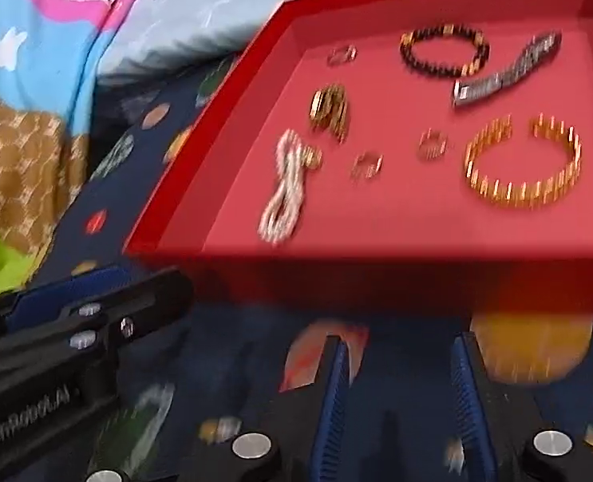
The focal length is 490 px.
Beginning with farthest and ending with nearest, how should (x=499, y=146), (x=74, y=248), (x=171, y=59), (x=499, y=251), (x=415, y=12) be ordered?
(x=171, y=59), (x=74, y=248), (x=415, y=12), (x=499, y=146), (x=499, y=251)

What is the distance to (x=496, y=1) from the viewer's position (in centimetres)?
29.6

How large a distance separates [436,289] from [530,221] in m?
0.066

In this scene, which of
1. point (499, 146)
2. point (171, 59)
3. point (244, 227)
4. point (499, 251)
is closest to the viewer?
point (499, 251)

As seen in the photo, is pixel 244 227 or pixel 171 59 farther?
pixel 171 59

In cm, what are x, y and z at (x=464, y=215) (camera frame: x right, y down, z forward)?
(7.9, -1.2, 22.6)

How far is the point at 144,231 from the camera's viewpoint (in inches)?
9.75

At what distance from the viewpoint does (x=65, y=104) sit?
1.531 feet

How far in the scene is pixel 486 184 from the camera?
0.223 meters

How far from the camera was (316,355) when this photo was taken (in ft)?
0.700

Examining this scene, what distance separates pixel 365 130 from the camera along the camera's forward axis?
0.294 m

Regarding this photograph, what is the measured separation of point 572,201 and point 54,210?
1.410 feet

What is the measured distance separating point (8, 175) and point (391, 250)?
43.4 cm

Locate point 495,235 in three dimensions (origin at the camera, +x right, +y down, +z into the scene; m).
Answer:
(0.089, -0.002, 0.211)

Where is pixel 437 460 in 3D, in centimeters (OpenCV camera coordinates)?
(4.9, 8.1, 16.4)

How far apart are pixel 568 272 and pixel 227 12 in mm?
382

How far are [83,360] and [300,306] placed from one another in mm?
134

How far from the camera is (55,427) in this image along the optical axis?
97 millimetres

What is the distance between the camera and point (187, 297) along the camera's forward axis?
0.586ft

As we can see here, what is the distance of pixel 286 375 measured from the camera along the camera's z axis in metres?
0.214

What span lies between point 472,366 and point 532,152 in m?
0.170

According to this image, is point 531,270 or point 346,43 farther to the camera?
point 346,43

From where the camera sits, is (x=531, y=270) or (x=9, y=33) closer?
(x=531, y=270)
